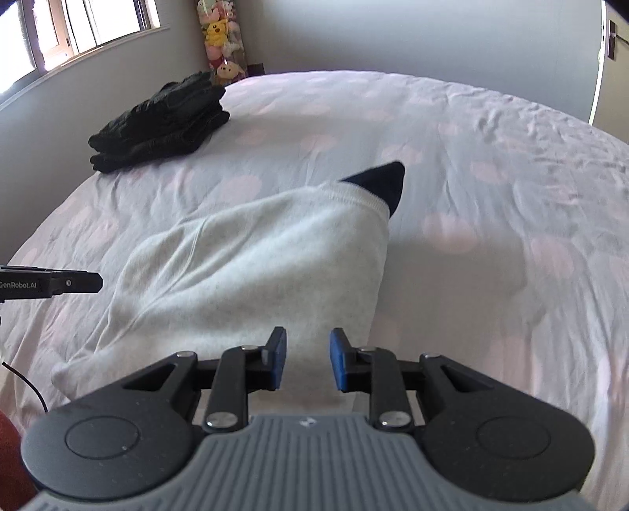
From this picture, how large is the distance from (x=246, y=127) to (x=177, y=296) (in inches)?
20.56

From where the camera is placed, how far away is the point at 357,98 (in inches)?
26.81

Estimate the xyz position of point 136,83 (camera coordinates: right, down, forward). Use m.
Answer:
(-1.030, -1.076, 1.274)

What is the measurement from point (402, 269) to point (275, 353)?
229mm

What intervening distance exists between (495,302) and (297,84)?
90.4 centimetres

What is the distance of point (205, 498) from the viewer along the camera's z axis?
3.4cm

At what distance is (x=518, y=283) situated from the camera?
0.268 meters

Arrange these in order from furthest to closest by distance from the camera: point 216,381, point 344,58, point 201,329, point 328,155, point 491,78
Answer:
1. point 344,58
2. point 491,78
3. point 328,155
4. point 201,329
5. point 216,381

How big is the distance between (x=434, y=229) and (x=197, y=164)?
17.19 inches

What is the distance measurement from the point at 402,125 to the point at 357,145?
14.2cm

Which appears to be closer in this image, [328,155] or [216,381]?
[216,381]

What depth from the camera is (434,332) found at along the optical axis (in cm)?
24.5

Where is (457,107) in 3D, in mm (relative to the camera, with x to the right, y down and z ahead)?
(394, -420, 630)

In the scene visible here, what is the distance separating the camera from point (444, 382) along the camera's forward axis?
0.070 meters

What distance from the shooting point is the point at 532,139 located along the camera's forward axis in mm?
497

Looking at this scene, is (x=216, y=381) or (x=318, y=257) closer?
(x=216, y=381)

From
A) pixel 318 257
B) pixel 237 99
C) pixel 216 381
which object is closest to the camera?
pixel 216 381

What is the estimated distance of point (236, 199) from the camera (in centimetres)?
41.9

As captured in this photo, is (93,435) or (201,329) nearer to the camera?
(93,435)

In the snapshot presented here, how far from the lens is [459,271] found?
0.287 metres

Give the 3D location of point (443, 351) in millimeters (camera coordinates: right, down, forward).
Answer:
(117, 76, 232)

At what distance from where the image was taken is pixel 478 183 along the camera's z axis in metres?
0.390

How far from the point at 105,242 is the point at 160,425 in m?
0.476
